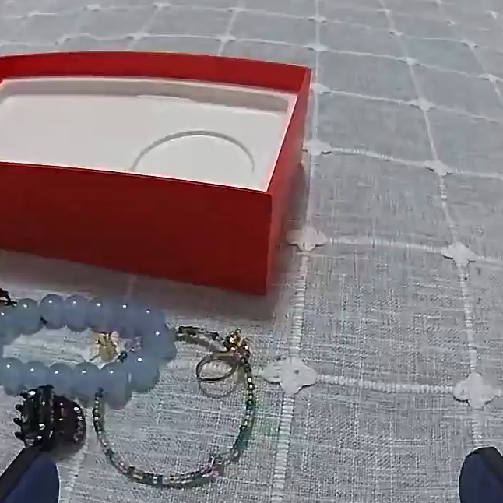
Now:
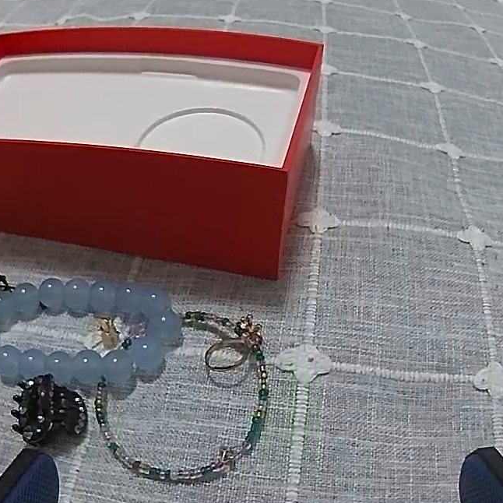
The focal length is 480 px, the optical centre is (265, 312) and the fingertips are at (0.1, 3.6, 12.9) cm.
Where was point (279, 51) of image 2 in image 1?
[268, 74]
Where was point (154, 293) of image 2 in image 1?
[148, 309]
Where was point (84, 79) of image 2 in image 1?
[83, 102]
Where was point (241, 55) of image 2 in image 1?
[233, 79]
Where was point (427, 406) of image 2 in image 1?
[408, 416]
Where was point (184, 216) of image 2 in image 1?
[177, 236]
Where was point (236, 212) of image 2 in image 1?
[224, 232]
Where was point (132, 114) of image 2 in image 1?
[128, 136]
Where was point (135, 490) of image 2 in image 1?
[130, 494]
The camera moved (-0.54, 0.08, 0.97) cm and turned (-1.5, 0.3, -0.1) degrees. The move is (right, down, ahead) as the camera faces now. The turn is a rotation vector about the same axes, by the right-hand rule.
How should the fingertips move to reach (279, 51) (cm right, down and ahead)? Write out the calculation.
Same point in image 1: (268, 74)
Lens distortion: large, but it mostly cancels out here
Corrected for the turn = (268, 74) rotated by (1.5, -0.3, 0.1) degrees = (266, 58)
Shift in x = 266 − 279 = -13 px
Pixels from centre = 266 − 265 = 1 px
Depth = (focal length × move right − pixels from centre × move ahead) ÷ shift = (480 × (-0.54) − 1 × 0.97) ÷ (-13) = (-259.2 − 0.97) ÷ (-13) = -260.17 ÷ (-13) = 20.0 cm
Right of the camera ≈ 0.6 cm
Down from the camera ≈ -12.2 cm
From the fingertips = (right, down, depth) − fingertips = (0.6, -12.2, 20.0) − (0.1, 3.6, 12.9) = (0.5, -15.8, 7.1) cm
Would closing now pinch that exact spot? no
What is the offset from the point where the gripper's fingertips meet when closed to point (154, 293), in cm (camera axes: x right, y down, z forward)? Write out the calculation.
Same point in image 1: (148, 309)
Lens distortion: small
Corrected for the turn = (148, 309) rotated by (1.5, -0.3, 0.1) degrees = (145, 296)
Shift in x = 145 − 154 = -9 px, too small to triangulate
Depth by eye ≈ 18.0 cm
Right of the camera ≈ -4.3 cm
Down from the camera ≈ -0.8 cm
From the fingertips = (right, down, depth) − fingertips = (-4.3, -0.8, 18.0) − (0.1, 3.6, 12.9) = (-4.4, -4.4, 5.1) cm
Would closing now pinch that exact spot? no
